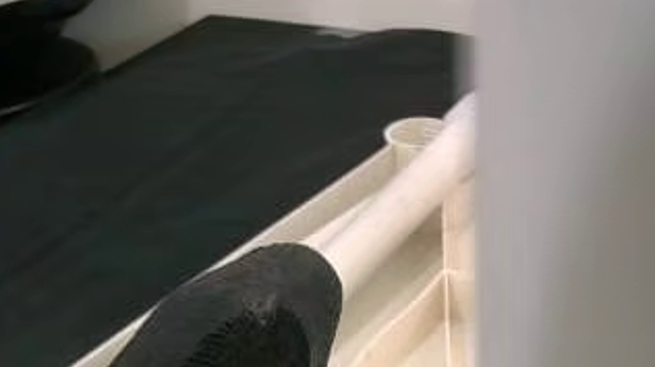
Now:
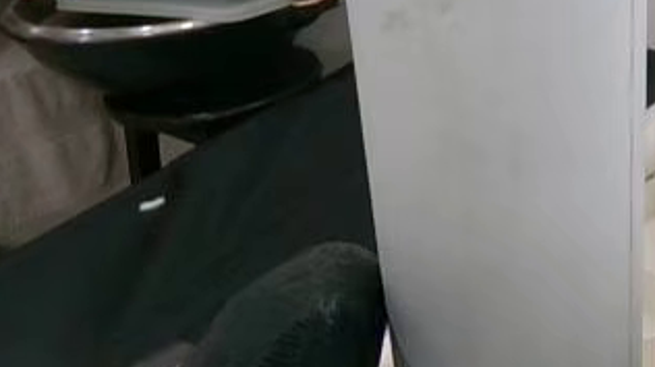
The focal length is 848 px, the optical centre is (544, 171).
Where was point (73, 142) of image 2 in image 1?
out of view
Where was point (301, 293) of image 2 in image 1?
on the gripper
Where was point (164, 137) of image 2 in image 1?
out of view
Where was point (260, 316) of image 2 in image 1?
on the gripper
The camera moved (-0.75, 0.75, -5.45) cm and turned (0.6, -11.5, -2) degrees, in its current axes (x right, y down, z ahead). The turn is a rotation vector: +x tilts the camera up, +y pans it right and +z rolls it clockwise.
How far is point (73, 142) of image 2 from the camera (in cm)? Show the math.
Match in image 1: out of view, so can't triangulate
Depth ≈ 87.3 cm
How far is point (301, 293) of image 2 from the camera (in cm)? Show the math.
Match in image 1: it moves with the camera, so can't triangulate
Depth ≈ 8.0 cm
